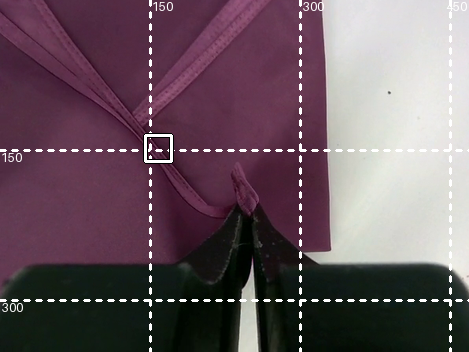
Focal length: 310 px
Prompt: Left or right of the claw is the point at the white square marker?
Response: left

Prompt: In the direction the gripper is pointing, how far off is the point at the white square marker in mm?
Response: about 44 millimetres

